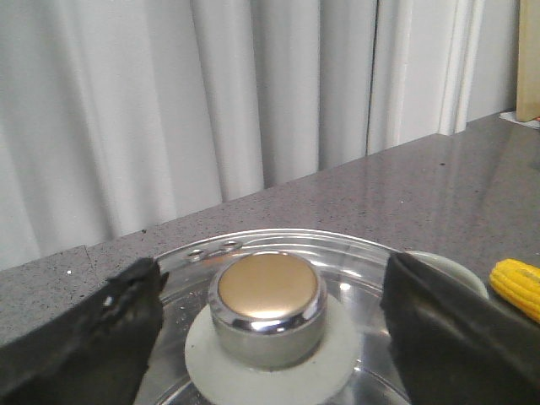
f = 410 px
How far into the scene is the corn, counting from the camera? (Unit: centimeters) -> Close to 38.8 cm.
The corn - right of the hand or not? Answer yes or no. -> yes
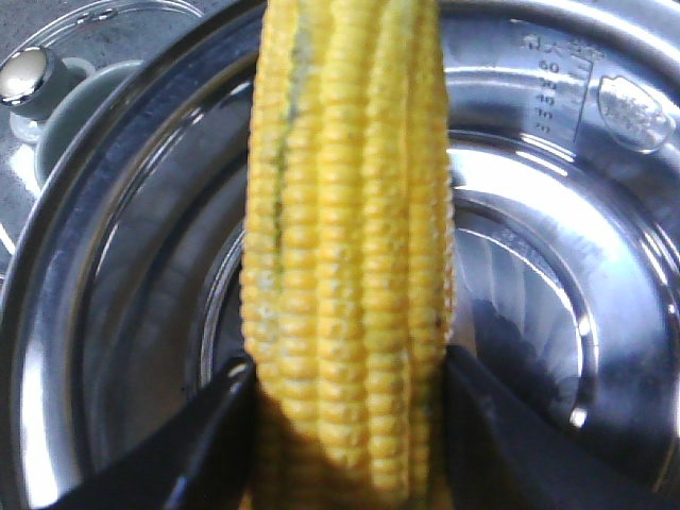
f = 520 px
How far into the scene is the corn, counting from the camera? (Unit: centimeters) -> Close to 8.8 cm.
